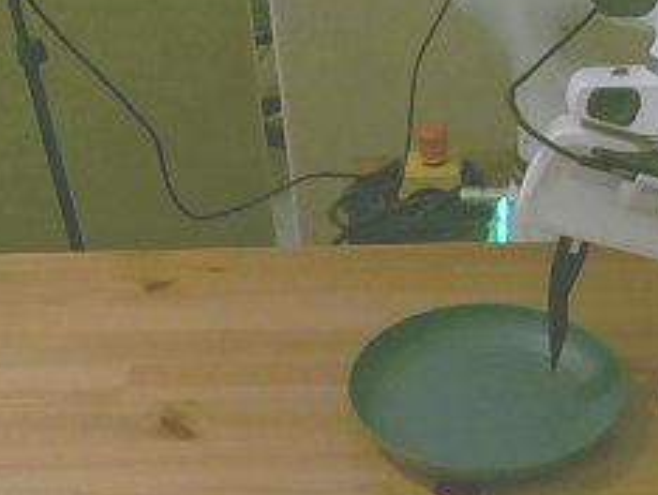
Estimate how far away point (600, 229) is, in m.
0.71
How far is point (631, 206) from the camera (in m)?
0.70
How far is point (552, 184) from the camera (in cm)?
70.1
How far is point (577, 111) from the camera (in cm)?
66.7
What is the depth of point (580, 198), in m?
0.70
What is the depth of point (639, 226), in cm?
70.3
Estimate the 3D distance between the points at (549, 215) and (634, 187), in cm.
5.7
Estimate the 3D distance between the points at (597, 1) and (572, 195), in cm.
12.9
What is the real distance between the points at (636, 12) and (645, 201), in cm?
11.8
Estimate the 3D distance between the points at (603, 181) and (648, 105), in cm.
6.2
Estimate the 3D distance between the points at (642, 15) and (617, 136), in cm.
7.8
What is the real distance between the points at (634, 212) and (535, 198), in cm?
6.4
